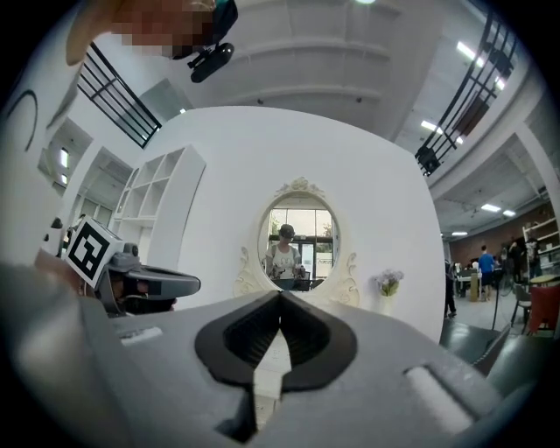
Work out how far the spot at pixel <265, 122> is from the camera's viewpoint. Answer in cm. 117.7 centimetres
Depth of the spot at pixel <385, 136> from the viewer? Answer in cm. 359.9 centimetres
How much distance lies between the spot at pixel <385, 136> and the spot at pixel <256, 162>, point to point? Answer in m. 5.477 metres
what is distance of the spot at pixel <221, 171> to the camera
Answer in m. 1.018 metres
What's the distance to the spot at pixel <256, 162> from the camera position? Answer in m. 0.980 metres
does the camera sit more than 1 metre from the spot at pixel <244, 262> no
